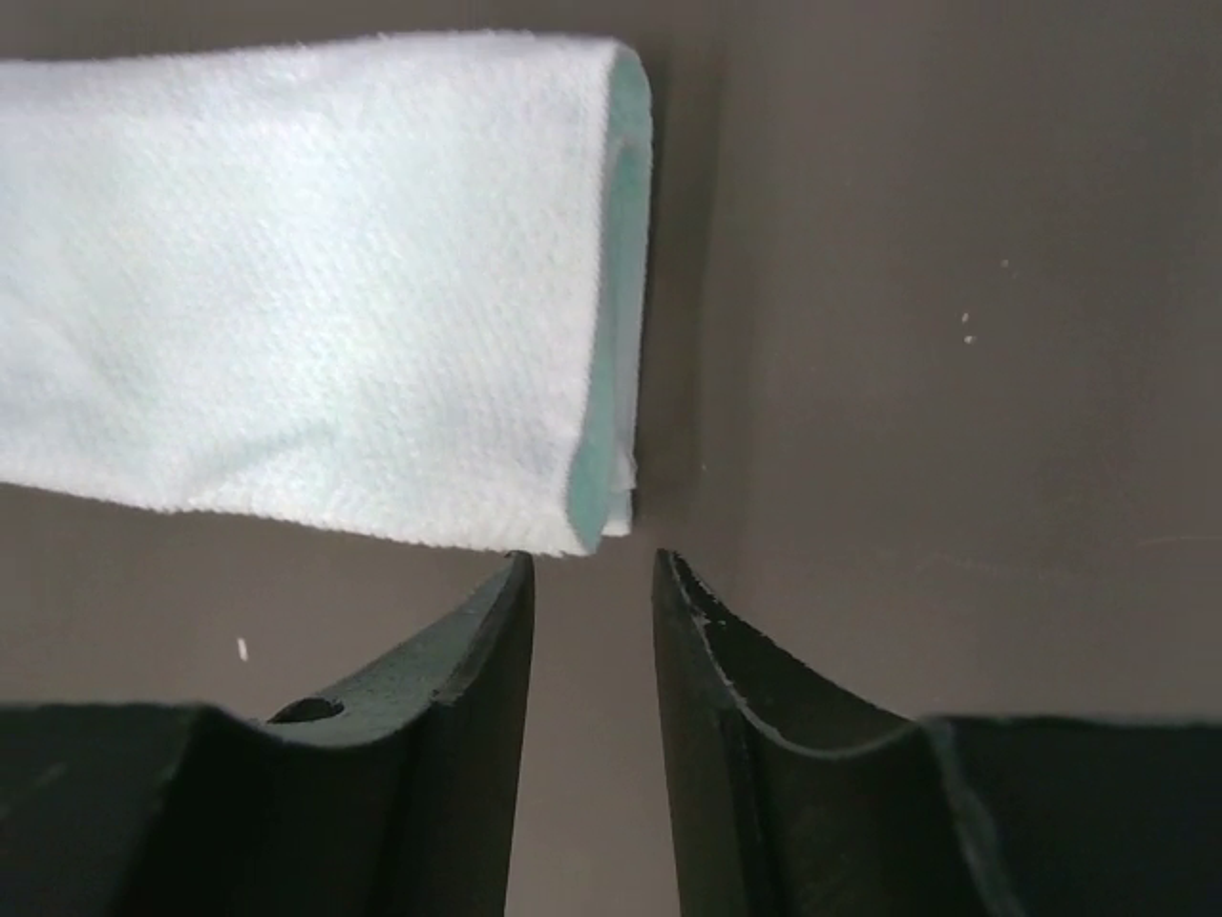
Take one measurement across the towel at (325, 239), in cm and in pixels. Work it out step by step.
Real span ≈ 13.0 cm
Edge pixels: (325, 44), (325, 528)
Apparent span = 528 − 44 = 484 px
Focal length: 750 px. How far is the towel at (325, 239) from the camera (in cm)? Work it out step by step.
Distance = focal length × real span / apparent span = 750 × 13.0 / 484 = 20.1 cm
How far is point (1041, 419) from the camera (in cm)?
17.8
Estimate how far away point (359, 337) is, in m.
0.205
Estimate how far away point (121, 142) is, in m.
0.214
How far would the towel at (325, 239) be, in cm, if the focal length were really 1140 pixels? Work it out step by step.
Distance = focal length × real span / apparent span = 1140 × 13.0 / 484 = 30.6 cm
